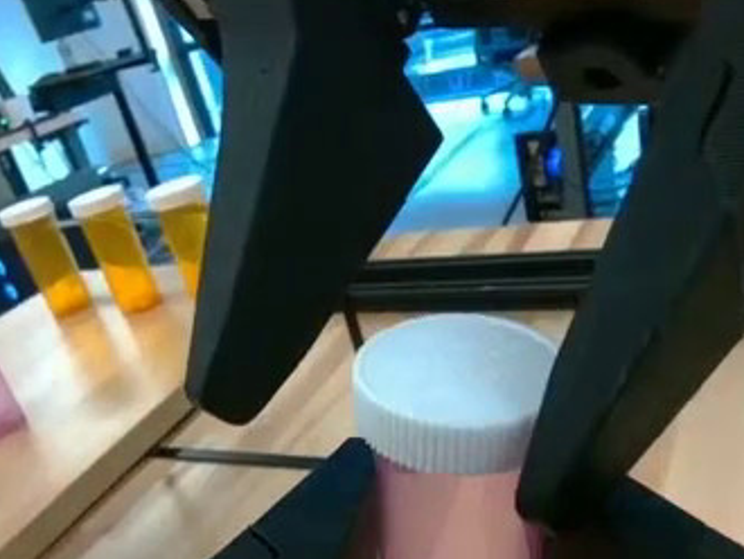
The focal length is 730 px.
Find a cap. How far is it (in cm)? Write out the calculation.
Pixel: (449, 373)
Endpoints: (355, 381), (540, 404)
Size in the image = √((540 - 355)² + (404 - 381)²) = 186 px
Real size ≈ 2.1 cm
Distance from the camera = focal length · real size / size in the image = 730 · 2.1 / 186 = 8.2 cm
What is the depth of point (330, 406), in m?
0.538
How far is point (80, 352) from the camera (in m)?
0.348
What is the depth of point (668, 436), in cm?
41.7
